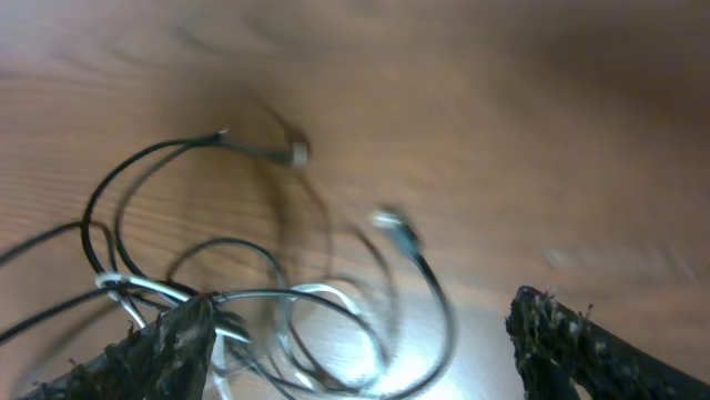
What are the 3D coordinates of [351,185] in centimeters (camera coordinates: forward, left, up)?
(30.4, 0.0, 1.1)

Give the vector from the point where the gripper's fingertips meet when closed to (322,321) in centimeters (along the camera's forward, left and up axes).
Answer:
(21.1, 2.5, -7.0)

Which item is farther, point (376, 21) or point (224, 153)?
point (224, 153)

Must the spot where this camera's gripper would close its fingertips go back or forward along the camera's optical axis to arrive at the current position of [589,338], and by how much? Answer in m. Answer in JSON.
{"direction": "back", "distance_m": 0.027}

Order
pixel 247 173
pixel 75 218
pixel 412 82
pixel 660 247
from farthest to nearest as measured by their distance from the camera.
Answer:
pixel 75 218, pixel 247 173, pixel 412 82, pixel 660 247

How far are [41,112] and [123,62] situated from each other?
0.159m

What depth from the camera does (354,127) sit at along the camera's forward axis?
1.002 ft

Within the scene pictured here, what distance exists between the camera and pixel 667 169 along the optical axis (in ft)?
0.741

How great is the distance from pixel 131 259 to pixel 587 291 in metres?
0.428

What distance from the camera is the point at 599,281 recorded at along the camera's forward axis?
9.25 inches

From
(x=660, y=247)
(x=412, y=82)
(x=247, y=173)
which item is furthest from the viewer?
(x=247, y=173)

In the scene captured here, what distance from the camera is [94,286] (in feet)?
1.353

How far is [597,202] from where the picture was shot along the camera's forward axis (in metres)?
0.238

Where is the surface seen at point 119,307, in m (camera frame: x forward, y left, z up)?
(0.396, 0.258, -0.121)

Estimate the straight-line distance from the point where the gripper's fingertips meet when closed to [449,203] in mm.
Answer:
196

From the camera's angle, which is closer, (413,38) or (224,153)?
(413,38)

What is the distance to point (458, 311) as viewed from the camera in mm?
266

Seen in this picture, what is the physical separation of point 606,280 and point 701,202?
0.071m

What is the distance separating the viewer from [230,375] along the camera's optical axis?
337mm

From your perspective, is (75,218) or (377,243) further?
(75,218)

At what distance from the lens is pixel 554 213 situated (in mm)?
247

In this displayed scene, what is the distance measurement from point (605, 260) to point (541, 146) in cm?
8.6

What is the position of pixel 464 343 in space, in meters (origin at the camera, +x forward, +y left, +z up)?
(0.263, -0.083, -0.107)

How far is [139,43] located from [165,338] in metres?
0.443

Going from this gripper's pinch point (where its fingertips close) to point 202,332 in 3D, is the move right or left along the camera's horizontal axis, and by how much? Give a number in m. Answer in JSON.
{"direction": "left", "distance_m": 0.034}

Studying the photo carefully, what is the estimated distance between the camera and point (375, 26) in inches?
11.98

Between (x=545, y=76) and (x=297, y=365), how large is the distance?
301 millimetres
